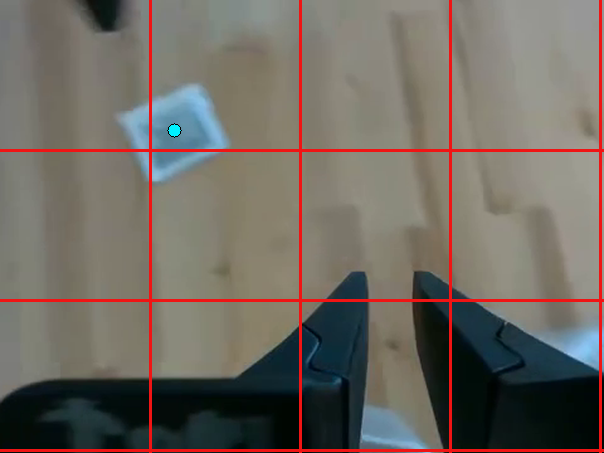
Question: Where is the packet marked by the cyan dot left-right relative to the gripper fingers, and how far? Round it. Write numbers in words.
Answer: Left by fourteen centimetres

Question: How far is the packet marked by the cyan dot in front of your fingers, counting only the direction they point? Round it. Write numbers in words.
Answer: Nineteen centimetres

